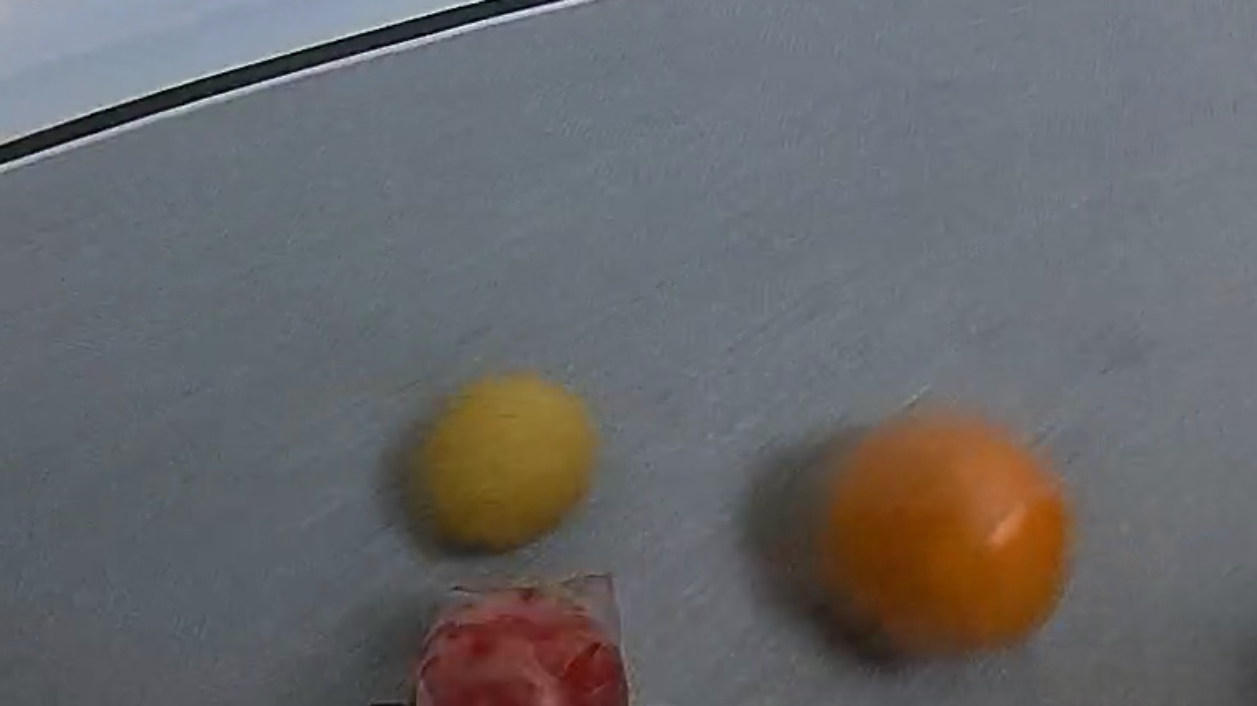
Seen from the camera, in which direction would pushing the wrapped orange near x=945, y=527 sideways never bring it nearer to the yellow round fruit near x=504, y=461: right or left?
right

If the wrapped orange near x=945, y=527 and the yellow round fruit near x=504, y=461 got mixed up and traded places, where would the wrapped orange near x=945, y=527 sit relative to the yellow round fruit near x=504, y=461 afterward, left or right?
left

